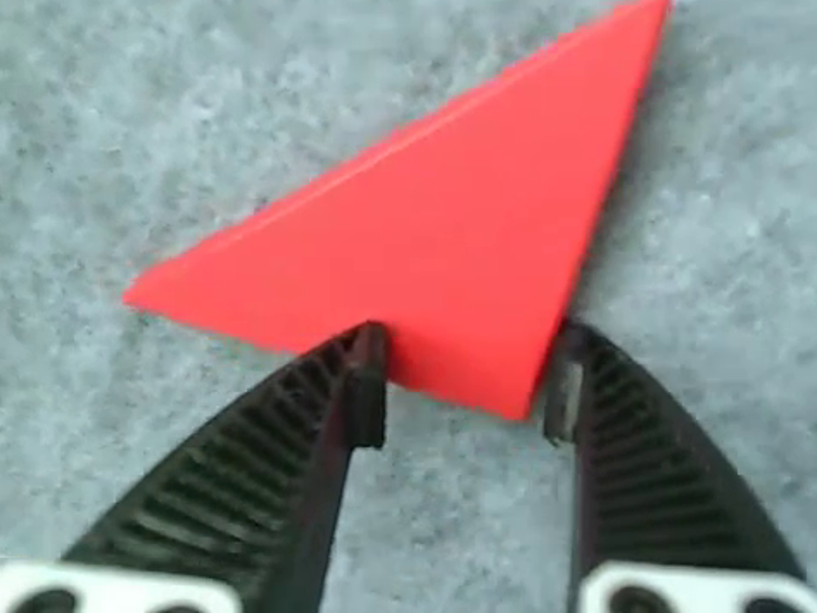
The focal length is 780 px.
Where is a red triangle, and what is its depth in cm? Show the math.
Pixel: (448, 233)
Edge pixels: (392, 135), (534, 387)
Span in pixels = √((534 - 392)² + (387 - 135)²) = 289 px
Actual span ≈ 4.3 cm
Distance = focal length × actual span / span in pixels = 780 × 4.3 / 289 = 11.6 cm
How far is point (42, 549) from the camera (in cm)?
14.8
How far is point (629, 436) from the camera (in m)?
0.098
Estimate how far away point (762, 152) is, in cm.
11.3
